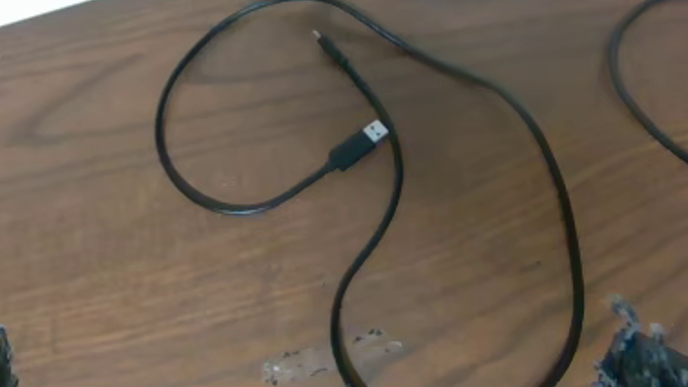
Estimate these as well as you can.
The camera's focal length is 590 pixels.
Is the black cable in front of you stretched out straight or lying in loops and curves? It is lying in loose loops and curves.
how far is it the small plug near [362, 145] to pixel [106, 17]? 22.8 centimeters
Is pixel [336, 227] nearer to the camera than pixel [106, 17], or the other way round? pixel [336, 227]
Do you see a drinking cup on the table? No, there is no drinking cup in view.
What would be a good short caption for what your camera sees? Black USB cable on a wooden tabletop
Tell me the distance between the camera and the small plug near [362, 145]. 37.9 centimeters
